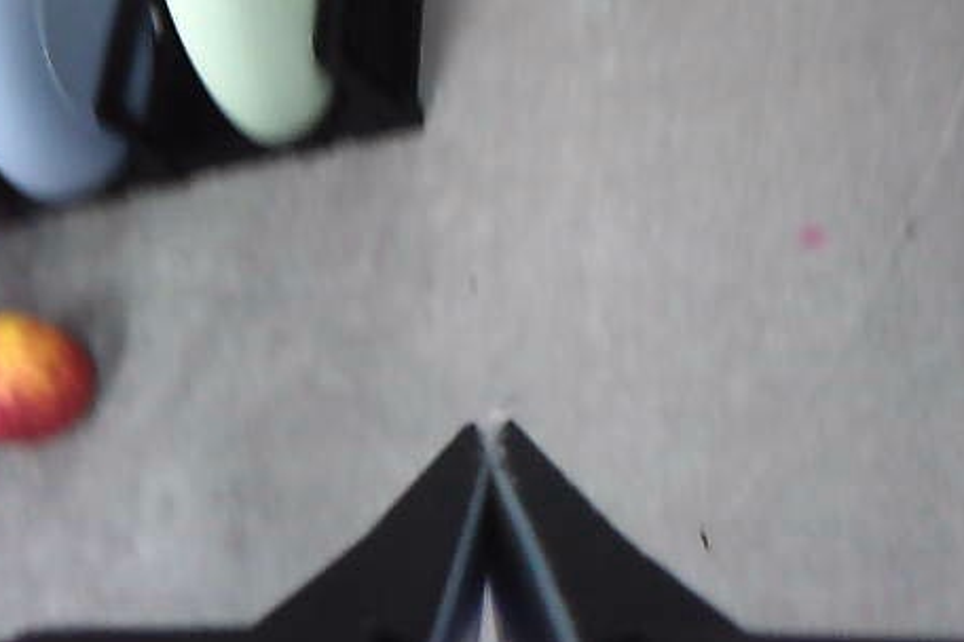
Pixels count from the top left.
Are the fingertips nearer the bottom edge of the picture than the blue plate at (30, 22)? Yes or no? Yes.
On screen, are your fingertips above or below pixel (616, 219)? Below.
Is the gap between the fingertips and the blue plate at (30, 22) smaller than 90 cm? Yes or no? Yes.
